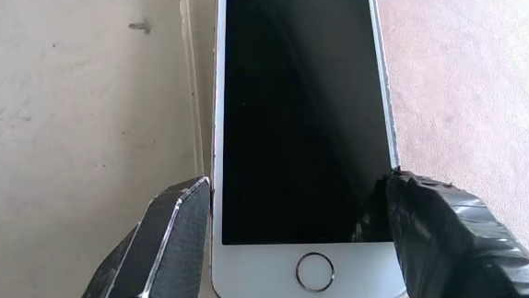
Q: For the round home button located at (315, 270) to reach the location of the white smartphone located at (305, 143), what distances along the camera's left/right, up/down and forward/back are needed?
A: 0.1 cm to the left / 3.4 cm up / 1.2 cm forward
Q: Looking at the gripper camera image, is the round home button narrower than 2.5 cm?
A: yes
